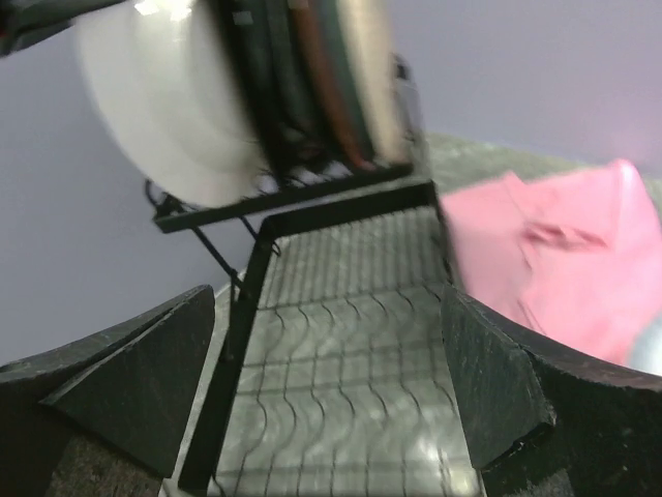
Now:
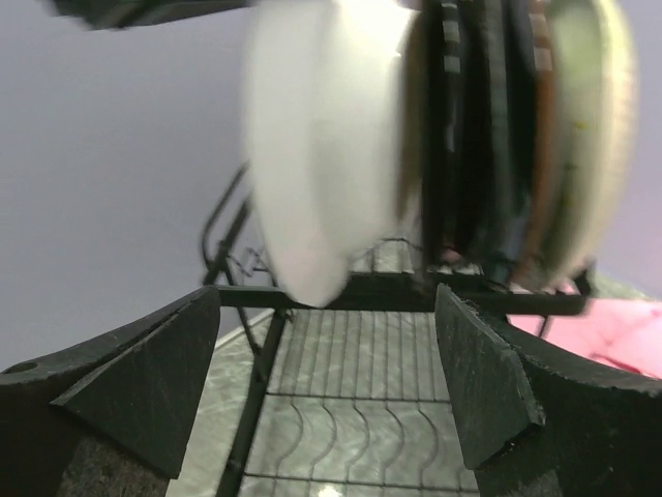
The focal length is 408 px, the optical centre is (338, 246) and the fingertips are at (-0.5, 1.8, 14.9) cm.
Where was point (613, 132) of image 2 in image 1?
[357, 33]
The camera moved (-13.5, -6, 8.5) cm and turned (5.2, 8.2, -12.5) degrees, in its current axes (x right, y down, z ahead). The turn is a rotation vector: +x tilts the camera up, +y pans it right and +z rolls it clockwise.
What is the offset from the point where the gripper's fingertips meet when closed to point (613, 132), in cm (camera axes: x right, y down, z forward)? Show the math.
In image 1: (357, 33)
Lens distortion: small
Without the rotation = (357, 33) rotated by (-5.2, -8.2, 12.5) degrees = (339, 81)
Disparity in x = 339 - 613 = -274 px
Pixels from centre = 339 - 338 = 1 px
Depth = (focal length · move right - pixels from centre · move ahead) / disparity = (408 · (-13.5) - 1 · 8.5) / (-274) = (-5508 - 8.5) / (-274) = -5516.5 / (-274) = 20.1 cm
Right of the camera ≈ 13.8 cm
Down from the camera ≈ -5.7 cm
Offset = (right, down, depth) - fingertips = (13.8, -5.7, 20.1) - (-0.5, 1.8, 14.9) = (14.3, -7.5, 5.2) cm
Between the fingers? no
